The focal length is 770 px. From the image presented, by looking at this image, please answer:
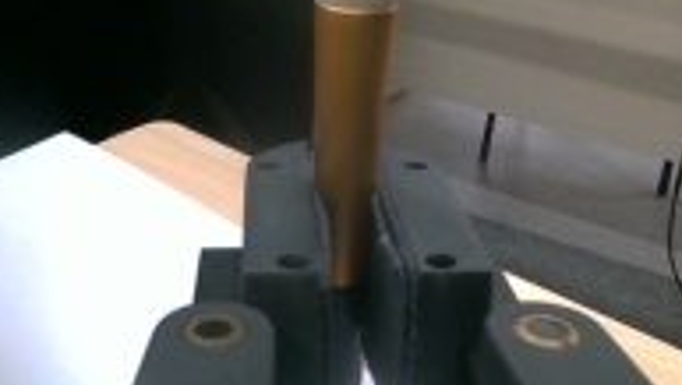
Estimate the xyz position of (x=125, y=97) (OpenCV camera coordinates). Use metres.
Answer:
(-0.457, -0.202, 1.582)

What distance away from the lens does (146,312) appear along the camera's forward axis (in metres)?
0.450

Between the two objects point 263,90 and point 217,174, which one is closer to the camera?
point 217,174

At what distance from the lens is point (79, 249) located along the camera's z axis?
50.5cm

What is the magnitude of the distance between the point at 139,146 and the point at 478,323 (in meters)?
0.635

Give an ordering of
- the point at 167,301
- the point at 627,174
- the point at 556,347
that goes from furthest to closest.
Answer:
1. the point at 627,174
2. the point at 167,301
3. the point at 556,347

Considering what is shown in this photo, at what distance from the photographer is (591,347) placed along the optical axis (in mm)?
69

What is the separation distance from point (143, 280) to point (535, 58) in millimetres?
1228

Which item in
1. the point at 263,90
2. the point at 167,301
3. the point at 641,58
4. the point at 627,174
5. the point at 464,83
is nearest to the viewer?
the point at 167,301

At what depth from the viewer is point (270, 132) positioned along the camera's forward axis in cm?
160.7

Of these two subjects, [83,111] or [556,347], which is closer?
[556,347]

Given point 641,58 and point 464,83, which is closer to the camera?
point 641,58

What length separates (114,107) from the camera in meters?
1.569

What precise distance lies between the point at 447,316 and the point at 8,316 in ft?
1.397

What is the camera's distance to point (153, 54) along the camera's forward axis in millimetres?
1590

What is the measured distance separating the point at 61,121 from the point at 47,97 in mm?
69

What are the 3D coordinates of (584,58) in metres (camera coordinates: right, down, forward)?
(0.455, -0.255, 1.484)

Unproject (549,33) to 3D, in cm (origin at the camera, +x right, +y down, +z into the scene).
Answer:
(39.6, -30.7, 150.6)

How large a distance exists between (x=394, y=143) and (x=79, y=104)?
89.3cm

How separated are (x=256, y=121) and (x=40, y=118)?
17.46 inches

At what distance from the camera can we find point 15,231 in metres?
0.522

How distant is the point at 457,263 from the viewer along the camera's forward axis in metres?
0.078

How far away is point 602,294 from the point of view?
1.586 metres
